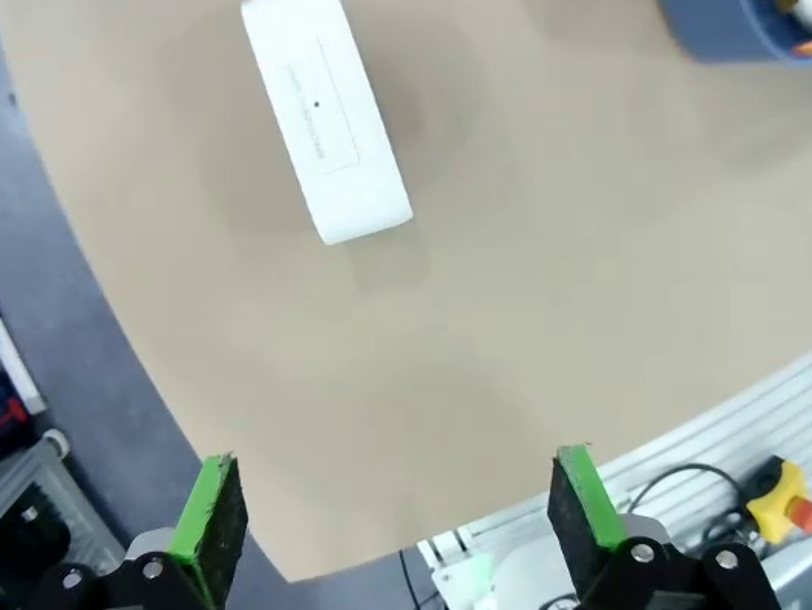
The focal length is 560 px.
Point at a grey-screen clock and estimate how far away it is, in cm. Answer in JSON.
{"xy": [327, 111], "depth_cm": 24.8}
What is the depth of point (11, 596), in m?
1.01
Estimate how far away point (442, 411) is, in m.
0.38
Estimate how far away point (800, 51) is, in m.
0.23
